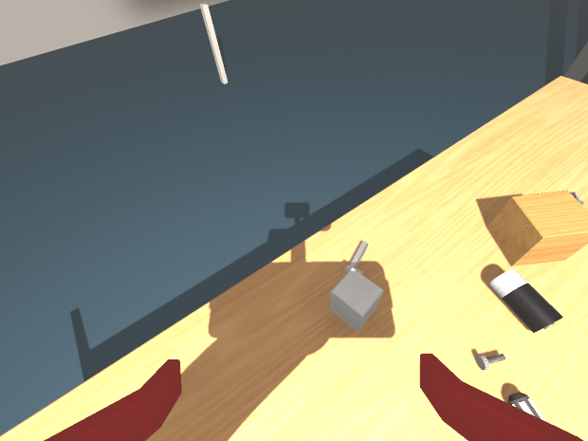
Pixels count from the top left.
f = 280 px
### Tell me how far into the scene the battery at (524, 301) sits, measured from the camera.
about 24.2 centimeters

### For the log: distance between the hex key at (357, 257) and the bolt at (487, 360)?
about 13.7 centimeters

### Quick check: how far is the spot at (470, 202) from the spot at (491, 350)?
about 17.2 centimeters

